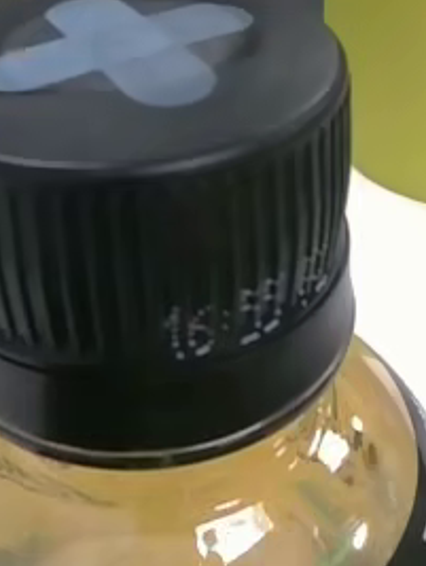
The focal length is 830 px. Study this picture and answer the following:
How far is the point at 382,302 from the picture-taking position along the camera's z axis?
0.404m

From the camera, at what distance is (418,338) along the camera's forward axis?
0.389 meters

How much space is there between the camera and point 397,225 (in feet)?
1.456

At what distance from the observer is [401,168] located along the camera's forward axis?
0.449 meters
